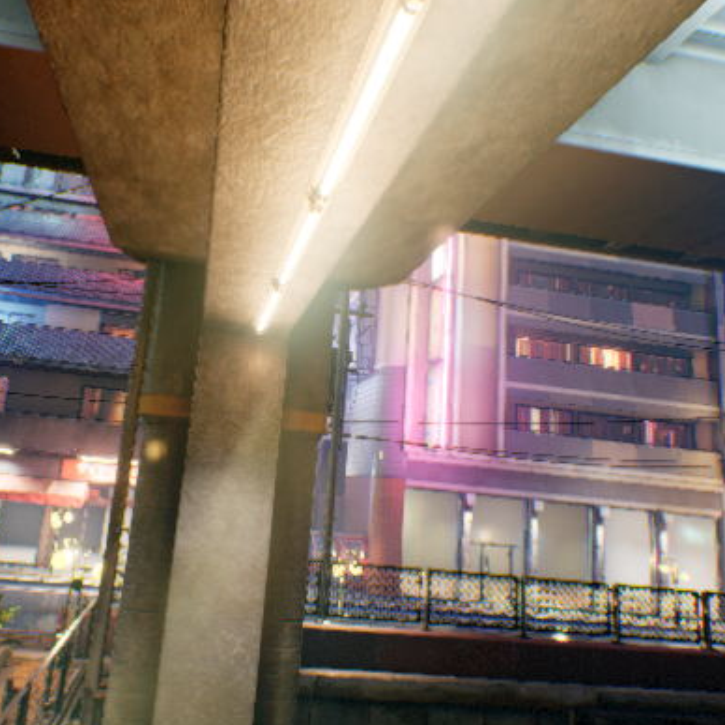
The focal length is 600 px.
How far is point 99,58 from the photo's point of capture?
454 cm

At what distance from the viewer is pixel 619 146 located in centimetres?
732

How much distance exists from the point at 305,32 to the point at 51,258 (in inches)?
1067

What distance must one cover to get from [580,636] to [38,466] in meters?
19.9

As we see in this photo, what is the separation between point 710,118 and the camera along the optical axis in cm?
776

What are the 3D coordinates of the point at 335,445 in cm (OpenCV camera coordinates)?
(-69, 190, 1376)

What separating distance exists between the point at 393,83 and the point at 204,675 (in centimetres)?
873

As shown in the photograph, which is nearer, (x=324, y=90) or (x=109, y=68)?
(x=324, y=90)

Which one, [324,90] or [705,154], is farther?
[705,154]

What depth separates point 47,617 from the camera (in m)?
14.8

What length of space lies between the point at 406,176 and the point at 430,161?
0.36 m

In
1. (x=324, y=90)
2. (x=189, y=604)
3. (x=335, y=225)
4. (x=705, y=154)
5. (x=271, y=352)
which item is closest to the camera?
(x=324, y=90)

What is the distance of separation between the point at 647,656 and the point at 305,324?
1075 centimetres

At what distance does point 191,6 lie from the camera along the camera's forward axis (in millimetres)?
4044

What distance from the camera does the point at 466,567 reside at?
24.5 meters

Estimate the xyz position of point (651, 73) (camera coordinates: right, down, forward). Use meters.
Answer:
(3.36, -3.44, 7.66)

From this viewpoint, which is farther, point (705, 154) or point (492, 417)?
point (492, 417)

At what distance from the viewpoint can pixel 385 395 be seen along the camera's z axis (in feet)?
82.2

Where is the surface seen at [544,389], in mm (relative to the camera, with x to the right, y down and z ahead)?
(7478, 1138, 26635)

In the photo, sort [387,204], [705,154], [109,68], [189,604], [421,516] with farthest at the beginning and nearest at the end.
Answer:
[421,516], [189,604], [705,154], [387,204], [109,68]

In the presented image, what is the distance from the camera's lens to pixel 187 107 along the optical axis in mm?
5152

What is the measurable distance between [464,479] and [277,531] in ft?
52.9

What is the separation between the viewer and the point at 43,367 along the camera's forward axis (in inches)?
829
